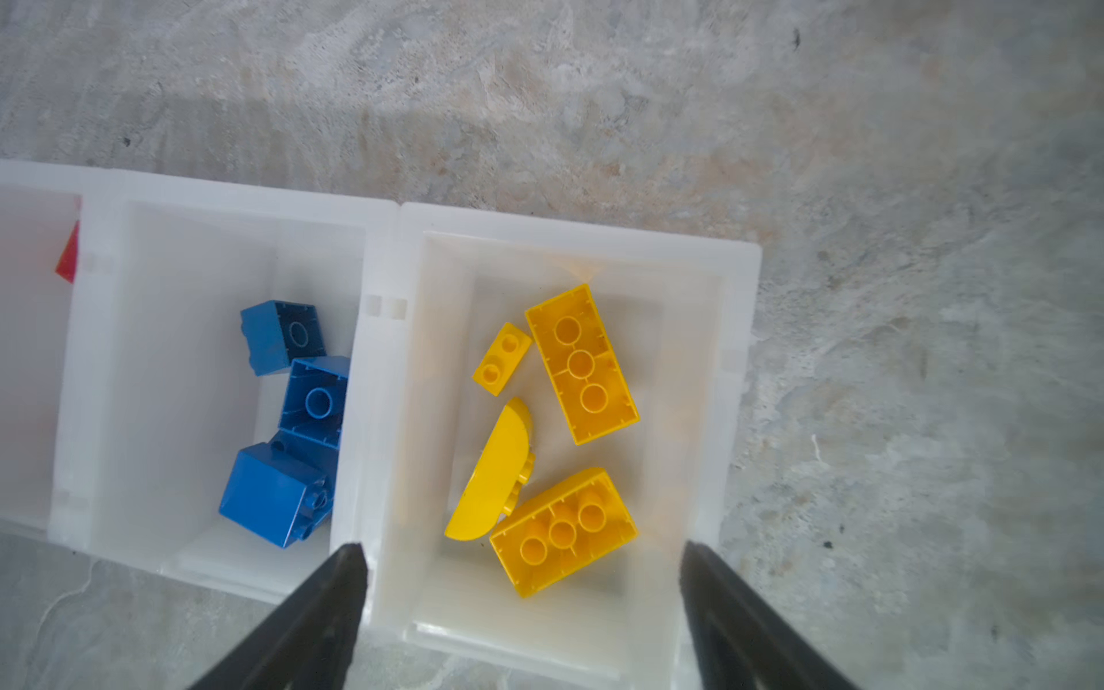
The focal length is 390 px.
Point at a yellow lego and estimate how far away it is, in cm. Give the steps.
Position in the image: (565, 322)
Edge pixels: (550, 377), (613, 352)
Apparent size = √((613 - 550)² + (377 - 352)²) = 68 px
Real size ≈ 3.2 cm
Depth = focal length · real size / apparent size = 390 · 3.2 / 68 = 18.4 cm
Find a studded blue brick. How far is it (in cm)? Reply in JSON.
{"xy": [281, 332], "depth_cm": 19.1}
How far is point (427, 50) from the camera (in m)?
0.217
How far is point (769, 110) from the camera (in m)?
0.195
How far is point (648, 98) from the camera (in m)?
0.203
